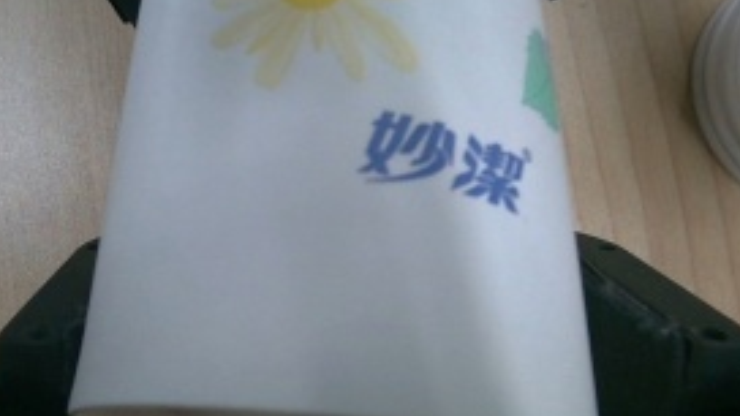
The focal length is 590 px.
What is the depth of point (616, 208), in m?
0.163
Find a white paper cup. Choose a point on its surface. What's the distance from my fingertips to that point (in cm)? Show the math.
Where the fingertips would meet: pixel (336, 265), depth ≈ 11.2 cm
White paper cup: pixel (335, 333), depth ≈ 5.1 cm
Ahead = object depth − fingertip depth = 5.1 − 11.2 = -6.1 cm
Right of the fingertips ≈ -0.5 cm
Down from the fingertips ≈ 0.2 cm
Total distance = √(ahead² + right² + down²) = √((-6.1)² + (-0.5)² + 0.2²) = 6.1 cm
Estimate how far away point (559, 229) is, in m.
0.063
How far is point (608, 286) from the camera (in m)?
0.077
